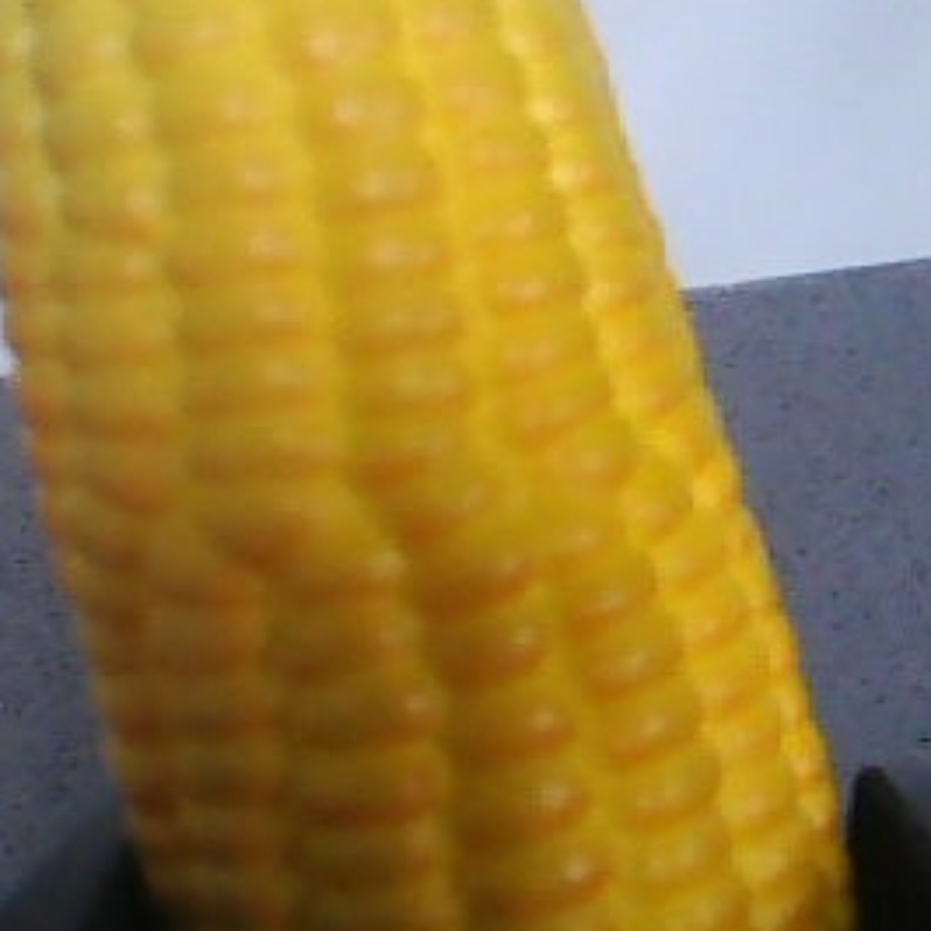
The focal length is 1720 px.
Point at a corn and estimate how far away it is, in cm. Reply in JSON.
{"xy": [470, 761], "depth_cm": 9.3}
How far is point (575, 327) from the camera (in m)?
0.094
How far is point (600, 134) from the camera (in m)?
0.100
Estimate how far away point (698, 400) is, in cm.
10.5
